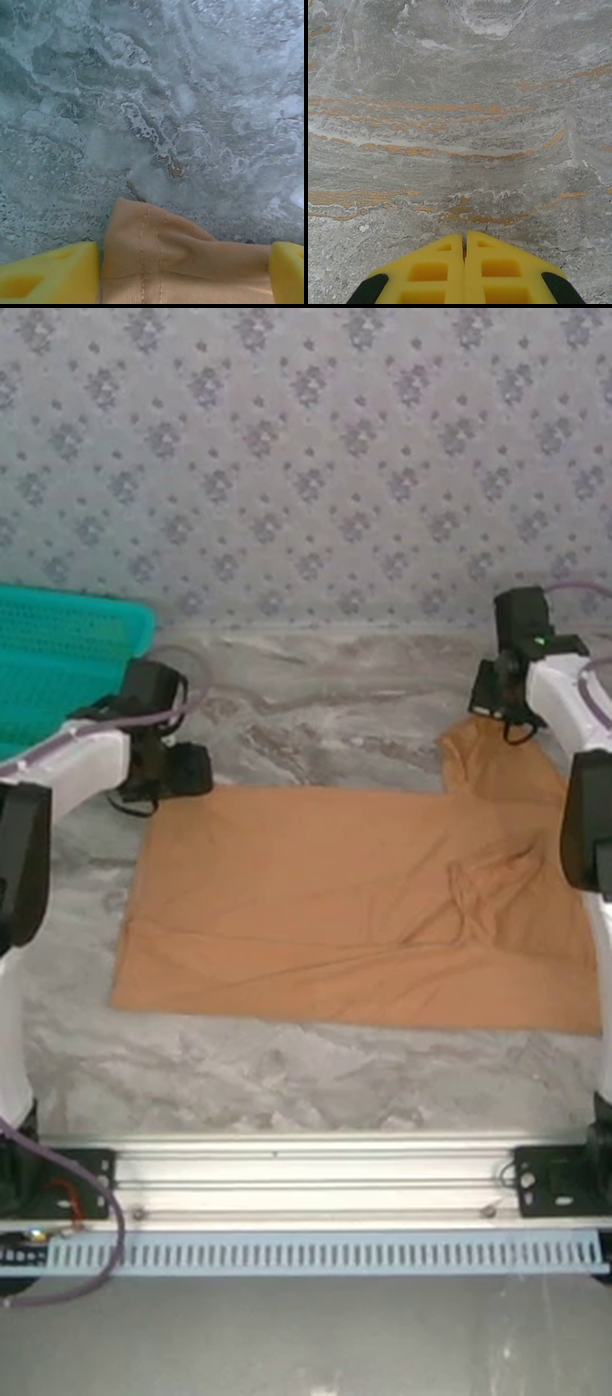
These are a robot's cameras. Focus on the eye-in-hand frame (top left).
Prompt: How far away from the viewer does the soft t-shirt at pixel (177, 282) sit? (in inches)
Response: Somewhere near 3.8 inches.

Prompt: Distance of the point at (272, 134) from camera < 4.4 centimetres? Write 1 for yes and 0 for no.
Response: 0

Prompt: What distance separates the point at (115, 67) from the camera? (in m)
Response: The point at (115, 67) sits about 0.101 metres away.

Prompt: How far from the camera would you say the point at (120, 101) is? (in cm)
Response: Roughly 10.2 centimetres.

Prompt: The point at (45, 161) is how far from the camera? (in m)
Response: About 0.102 metres.

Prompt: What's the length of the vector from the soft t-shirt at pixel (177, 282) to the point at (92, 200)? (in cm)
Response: Straight line: 4.0 centimetres.

